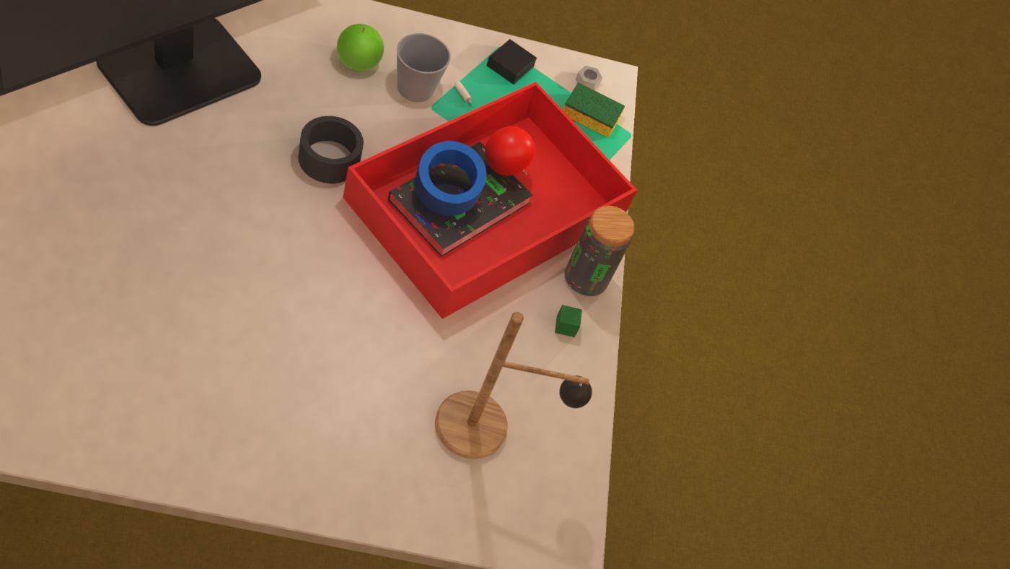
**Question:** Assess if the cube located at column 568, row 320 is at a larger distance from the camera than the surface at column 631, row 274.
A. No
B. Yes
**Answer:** A.

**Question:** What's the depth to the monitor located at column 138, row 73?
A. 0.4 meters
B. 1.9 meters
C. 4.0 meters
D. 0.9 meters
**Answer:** B.

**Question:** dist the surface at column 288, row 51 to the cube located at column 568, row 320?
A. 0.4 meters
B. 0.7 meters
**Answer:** B.

